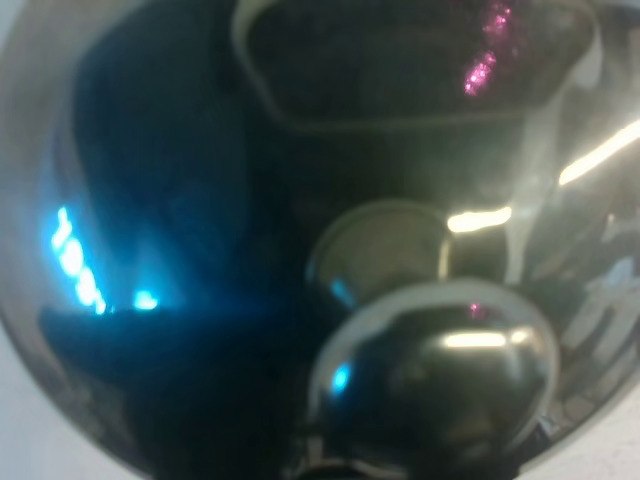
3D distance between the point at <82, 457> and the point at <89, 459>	0.2cm
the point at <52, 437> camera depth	18.3cm
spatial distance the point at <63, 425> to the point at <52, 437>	0.5cm
